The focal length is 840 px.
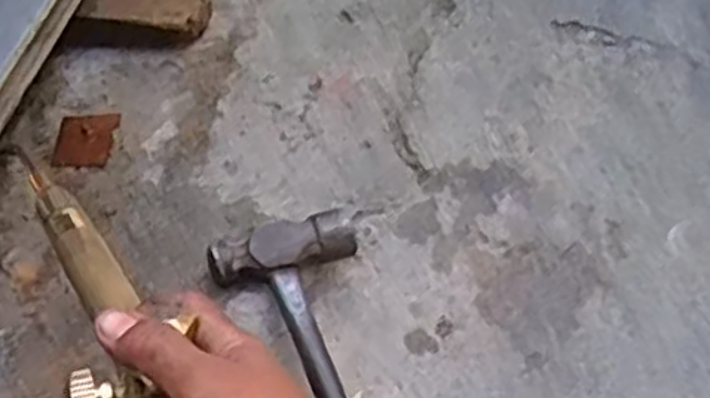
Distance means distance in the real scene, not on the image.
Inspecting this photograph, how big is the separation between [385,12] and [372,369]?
353 millimetres

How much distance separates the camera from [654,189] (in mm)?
701

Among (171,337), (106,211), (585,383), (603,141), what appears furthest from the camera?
(603,141)

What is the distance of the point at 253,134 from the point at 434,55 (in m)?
0.206

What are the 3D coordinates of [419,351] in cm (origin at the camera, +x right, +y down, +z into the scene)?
(4.8, 11.2, 62.4)

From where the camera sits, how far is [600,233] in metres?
0.677

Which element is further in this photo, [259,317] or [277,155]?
[277,155]

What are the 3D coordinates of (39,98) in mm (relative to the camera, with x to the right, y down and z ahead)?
(-278, -88, 740)

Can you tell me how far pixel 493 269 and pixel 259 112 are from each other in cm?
23.4

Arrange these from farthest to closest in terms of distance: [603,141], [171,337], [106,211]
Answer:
[603,141], [106,211], [171,337]

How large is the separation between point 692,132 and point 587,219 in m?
0.135

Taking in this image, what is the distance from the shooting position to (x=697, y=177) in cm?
70.6

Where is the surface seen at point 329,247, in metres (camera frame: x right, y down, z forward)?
(-0.019, 0.035, 0.609)

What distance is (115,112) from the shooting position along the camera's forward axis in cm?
72.6

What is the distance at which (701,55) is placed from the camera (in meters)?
0.781

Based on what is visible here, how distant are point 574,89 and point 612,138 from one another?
6.2 cm

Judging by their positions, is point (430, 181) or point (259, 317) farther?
point (430, 181)

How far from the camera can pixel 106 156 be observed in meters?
0.698

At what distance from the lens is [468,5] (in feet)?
2.743

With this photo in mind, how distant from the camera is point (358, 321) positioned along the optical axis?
0.637m

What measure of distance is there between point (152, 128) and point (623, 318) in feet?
1.345

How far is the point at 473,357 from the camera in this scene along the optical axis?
2.035 ft

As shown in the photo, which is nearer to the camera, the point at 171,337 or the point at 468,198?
the point at 171,337
